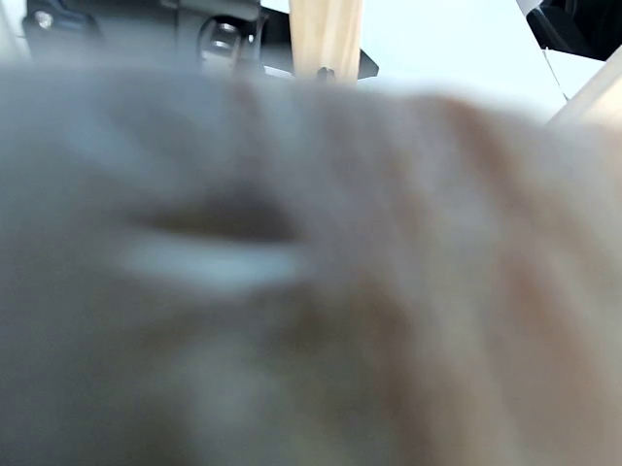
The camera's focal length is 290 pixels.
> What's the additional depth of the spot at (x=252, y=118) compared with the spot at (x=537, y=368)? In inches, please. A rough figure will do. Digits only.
1
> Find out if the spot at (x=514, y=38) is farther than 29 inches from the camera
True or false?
false
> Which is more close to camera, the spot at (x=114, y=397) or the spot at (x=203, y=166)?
spot at (x=114, y=397)
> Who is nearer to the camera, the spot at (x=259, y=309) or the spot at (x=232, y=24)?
spot at (x=259, y=309)
